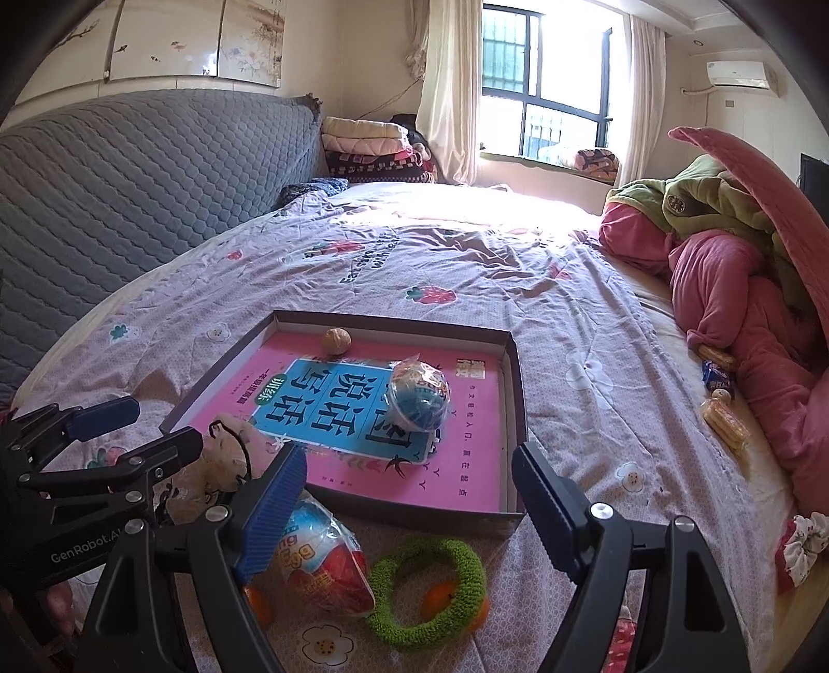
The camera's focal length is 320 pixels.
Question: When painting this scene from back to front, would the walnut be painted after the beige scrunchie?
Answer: no

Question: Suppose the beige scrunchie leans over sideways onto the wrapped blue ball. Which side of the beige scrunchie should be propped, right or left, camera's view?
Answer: right

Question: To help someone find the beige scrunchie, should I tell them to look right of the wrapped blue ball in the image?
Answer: no

